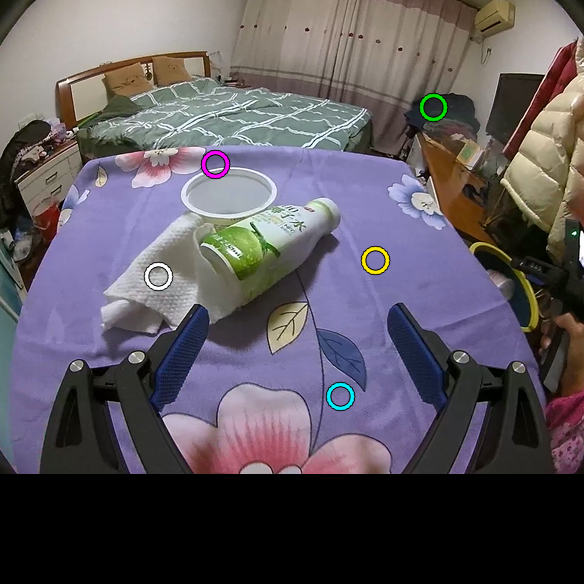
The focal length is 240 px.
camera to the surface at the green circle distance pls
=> about 187.3 centimetres
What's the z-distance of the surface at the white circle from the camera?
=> about 17.1 centimetres
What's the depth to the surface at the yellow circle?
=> about 25.8 centimetres
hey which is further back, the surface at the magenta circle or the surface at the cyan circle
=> the surface at the magenta circle
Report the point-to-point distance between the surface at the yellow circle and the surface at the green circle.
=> about 251.2 centimetres
